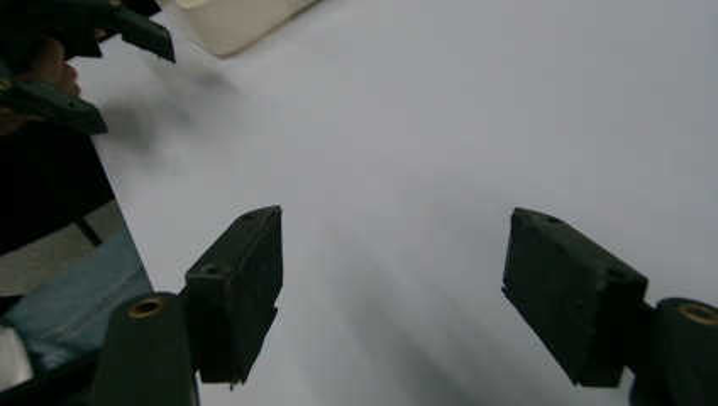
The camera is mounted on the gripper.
From the lens, the spot at pixel (183, 132) is about 0.278 meters away.
Checking the spot at pixel (591, 308) against the spot at pixel (24, 266), the farther from the camera turns out to be the spot at pixel (24, 266).
Measured from the camera, the spot at pixel (325, 112) is 0.239 meters away.
The distance separating the spot at pixel (713, 263) and the spot at pixel (183, 132) is roughly 0.303 meters.
Along the camera's viewing axis, the spot at pixel (95, 97) is 0.377 meters out.
